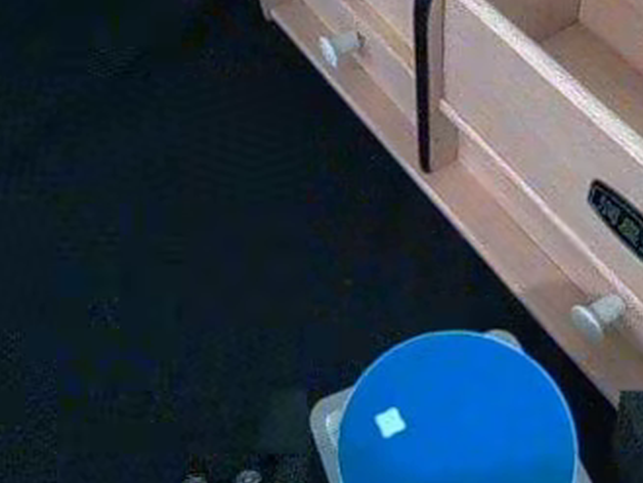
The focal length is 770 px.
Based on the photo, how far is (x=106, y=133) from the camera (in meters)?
0.30

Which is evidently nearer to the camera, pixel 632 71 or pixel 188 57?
pixel 632 71

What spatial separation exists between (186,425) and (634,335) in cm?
13.5

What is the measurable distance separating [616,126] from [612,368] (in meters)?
0.09

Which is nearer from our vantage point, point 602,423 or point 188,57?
point 602,423

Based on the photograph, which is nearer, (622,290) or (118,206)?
(622,290)

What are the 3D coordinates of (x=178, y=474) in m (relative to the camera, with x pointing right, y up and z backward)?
(-0.040, -0.066, -0.234)

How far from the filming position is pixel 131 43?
1.062 ft

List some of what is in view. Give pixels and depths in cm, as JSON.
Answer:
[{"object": "watermelon frost", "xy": [456, 450], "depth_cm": 17.2}]

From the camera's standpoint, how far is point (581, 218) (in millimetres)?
197

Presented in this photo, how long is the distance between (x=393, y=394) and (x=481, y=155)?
0.10 meters

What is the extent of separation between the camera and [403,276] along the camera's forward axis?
10.08 inches

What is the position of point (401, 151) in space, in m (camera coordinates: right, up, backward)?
(0.029, 0.033, -0.276)

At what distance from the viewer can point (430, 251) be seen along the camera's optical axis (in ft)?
0.85

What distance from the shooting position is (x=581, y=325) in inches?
8.57

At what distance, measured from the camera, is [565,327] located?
0.23 m

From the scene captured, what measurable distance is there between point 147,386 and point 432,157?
0.12 metres

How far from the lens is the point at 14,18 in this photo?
0.34 m
